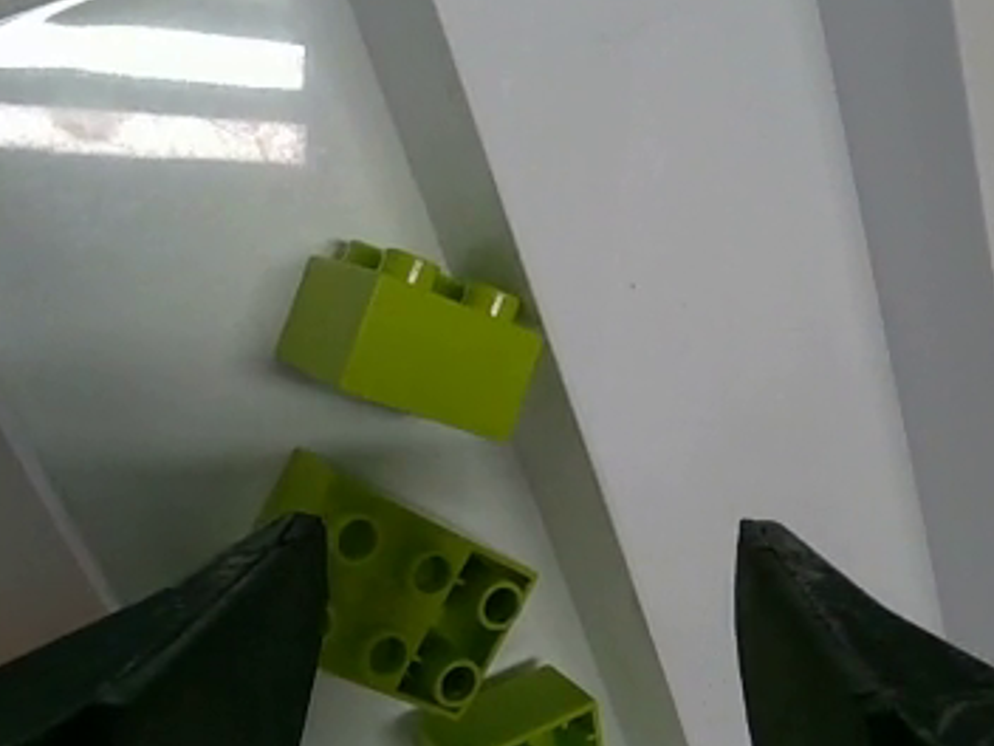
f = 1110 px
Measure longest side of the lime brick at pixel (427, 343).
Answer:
about 0.042 meters
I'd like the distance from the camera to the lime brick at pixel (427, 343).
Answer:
about 0.175 meters
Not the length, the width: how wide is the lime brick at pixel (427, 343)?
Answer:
about 0.024 meters
